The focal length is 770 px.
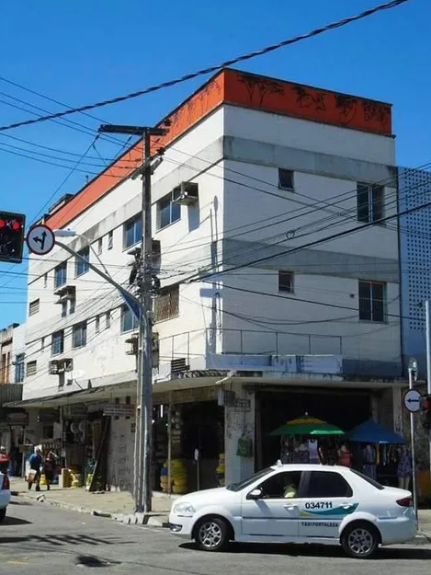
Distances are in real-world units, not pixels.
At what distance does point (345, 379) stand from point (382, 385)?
2352mm

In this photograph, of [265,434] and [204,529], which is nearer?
[204,529]

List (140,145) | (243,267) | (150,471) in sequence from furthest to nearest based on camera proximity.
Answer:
(140,145)
(243,267)
(150,471)

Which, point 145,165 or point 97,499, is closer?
point 145,165

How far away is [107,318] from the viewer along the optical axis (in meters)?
32.1

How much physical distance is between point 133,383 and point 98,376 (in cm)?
714

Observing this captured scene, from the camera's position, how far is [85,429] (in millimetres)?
33576

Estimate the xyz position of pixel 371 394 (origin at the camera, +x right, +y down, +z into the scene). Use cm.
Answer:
(522, 356, 2571)

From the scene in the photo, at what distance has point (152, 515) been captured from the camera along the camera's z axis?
1916 cm

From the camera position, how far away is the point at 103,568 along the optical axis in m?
11.0

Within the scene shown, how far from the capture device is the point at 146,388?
2016 cm

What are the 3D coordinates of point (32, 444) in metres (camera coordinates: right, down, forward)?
(-9.53, 8.19, 40.13)

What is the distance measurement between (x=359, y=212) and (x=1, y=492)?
15315mm

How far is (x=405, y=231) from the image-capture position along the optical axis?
1056 inches

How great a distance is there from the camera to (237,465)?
23.1 m

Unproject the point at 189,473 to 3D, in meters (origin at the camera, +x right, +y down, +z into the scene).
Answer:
(-0.86, 6.18, 25.64)

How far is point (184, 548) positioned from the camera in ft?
43.5

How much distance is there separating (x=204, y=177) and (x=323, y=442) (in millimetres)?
9324

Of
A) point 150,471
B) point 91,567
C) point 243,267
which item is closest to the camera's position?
point 91,567

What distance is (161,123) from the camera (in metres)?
29.0

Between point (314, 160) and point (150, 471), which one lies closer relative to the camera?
point (150, 471)

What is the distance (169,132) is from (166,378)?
9854 mm

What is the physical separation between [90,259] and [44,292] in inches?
280
